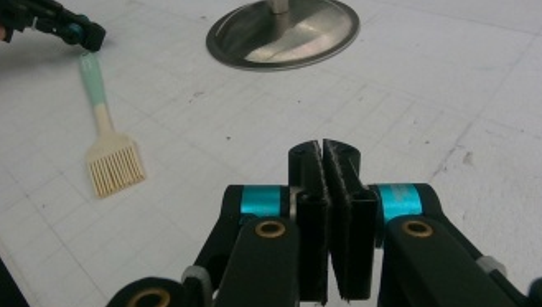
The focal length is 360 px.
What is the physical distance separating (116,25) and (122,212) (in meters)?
0.283

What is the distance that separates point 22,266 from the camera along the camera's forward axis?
195 mm

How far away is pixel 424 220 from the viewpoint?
0.230 ft

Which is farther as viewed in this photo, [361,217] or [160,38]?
[160,38]

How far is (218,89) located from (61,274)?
16.7cm

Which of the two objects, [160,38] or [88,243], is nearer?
[88,243]

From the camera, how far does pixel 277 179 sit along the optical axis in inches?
8.39

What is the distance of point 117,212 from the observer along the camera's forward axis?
21.3 cm

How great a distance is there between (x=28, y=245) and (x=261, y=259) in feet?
0.659

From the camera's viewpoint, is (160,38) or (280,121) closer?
(280,121)

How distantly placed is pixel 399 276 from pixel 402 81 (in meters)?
0.226

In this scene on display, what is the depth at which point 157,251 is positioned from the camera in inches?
7.46

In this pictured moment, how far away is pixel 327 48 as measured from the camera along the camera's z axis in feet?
0.999

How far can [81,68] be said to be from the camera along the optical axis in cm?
34.8

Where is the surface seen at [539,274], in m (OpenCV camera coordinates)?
(0.118, 0.053, 0.152)

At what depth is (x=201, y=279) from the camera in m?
0.064

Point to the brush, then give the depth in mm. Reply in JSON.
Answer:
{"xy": [102, 147], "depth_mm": 258}

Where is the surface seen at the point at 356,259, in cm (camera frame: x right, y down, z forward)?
(1.9, 2.3, 7.8)
